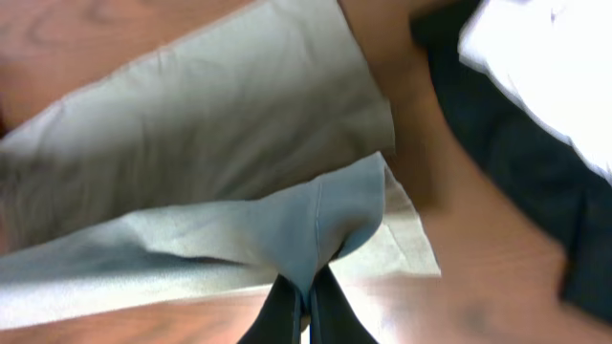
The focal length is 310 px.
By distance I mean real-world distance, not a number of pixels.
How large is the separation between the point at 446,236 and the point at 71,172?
47.6cm

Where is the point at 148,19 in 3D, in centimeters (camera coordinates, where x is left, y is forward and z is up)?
(20.3, 40.5, 19.9)

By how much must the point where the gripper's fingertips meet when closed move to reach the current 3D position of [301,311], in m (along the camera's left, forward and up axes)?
(0.000, -0.028, 0.004)

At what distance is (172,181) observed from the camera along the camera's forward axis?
38.0 cm

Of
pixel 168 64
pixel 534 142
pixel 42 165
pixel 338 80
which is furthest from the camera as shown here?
pixel 42 165

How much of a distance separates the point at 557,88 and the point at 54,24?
626 mm

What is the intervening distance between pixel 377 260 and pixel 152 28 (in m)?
0.398

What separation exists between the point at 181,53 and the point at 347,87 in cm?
21.7

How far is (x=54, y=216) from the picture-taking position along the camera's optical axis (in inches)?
16.61

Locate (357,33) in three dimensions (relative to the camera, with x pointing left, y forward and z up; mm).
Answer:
(-59, 337, 149)

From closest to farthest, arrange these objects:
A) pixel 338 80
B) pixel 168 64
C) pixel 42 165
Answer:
pixel 338 80, pixel 168 64, pixel 42 165

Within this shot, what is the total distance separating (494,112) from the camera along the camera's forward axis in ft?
0.954

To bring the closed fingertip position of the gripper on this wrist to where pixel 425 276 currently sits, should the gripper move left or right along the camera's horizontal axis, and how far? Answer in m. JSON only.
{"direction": "right", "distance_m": 0.121}

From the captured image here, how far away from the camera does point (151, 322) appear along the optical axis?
37.9cm

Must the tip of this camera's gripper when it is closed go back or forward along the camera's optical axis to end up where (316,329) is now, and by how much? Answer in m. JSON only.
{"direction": "back", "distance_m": 0.035}

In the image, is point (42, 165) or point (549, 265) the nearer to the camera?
point (549, 265)

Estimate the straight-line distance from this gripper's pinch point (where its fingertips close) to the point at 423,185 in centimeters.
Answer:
24.9

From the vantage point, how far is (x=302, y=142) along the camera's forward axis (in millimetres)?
345

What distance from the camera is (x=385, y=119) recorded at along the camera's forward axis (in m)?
0.323

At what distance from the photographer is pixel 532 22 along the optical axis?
10.68 inches

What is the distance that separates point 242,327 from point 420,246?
0.216 m

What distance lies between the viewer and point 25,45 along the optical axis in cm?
45.6

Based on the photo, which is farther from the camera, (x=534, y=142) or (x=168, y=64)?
(x=168, y=64)

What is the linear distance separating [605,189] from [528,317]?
0.132 m

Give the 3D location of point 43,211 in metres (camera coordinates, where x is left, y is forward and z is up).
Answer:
(0.361, 0.427, -0.057)

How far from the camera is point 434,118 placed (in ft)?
1.026

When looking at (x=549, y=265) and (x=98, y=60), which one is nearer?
(x=549, y=265)
